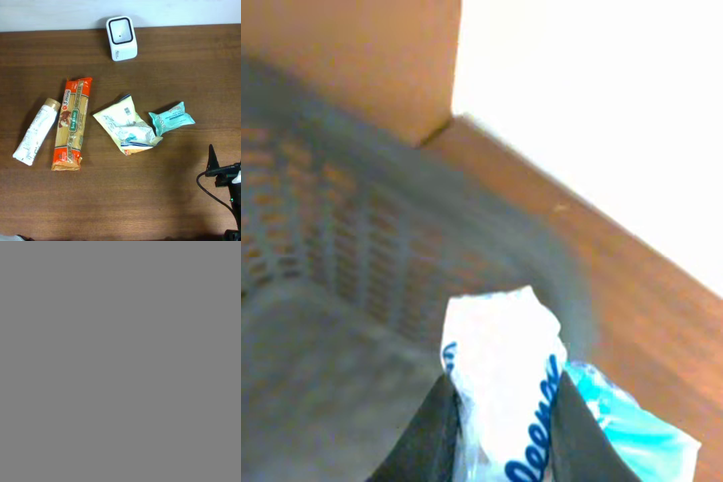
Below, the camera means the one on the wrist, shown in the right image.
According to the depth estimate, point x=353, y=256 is 379mm from the camera.
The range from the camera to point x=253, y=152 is 326mm.
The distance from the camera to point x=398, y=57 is 494mm.
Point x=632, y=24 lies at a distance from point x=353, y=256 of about 366mm.
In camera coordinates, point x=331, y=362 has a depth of 437mm.
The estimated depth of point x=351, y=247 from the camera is 371mm.
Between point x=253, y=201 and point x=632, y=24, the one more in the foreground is point x=253, y=201.
